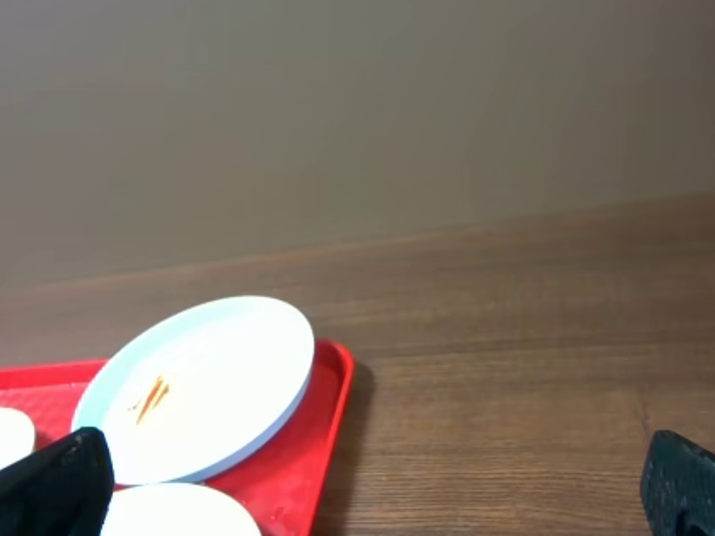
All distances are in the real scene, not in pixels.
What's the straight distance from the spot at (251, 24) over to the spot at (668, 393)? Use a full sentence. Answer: The spot at (251, 24) and the spot at (668, 393) are 0.496 metres apart.
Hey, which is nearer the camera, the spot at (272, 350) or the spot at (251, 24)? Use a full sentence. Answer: Of the spot at (272, 350) and the spot at (251, 24), the one in front from the camera's view is the spot at (272, 350).
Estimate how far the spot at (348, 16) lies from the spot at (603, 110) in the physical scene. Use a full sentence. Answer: The spot at (603, 110) and the spot at (348, 16) are 0.270 metres apart.
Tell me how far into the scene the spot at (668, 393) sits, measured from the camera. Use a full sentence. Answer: The camera sees the spot at (668, 393) at a depth of 0.335 metres.
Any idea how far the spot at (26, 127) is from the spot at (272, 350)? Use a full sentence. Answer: The vector from the spot at (26, 127) to the spot at (272, 350) has a length of 0.454 metres.
